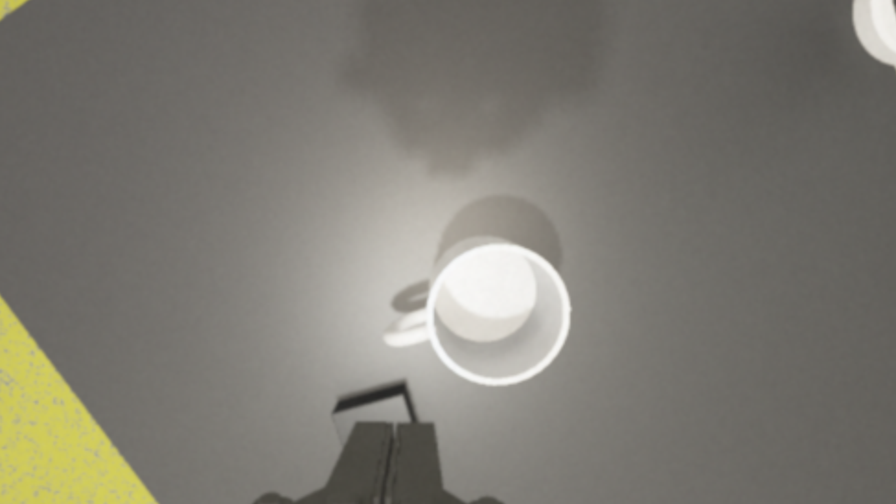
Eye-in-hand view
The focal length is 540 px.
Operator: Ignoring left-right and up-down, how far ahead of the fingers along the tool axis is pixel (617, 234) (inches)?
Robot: approximately 11.9 in
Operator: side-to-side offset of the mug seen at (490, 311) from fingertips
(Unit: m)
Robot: right 0.058 m
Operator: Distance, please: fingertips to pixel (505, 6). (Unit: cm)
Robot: approximately 37.6 cm
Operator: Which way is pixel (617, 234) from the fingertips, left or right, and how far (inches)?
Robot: right 6.3 in
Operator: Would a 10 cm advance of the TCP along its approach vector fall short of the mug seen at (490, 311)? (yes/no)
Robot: yes
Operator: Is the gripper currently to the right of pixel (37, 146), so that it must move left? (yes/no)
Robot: yes
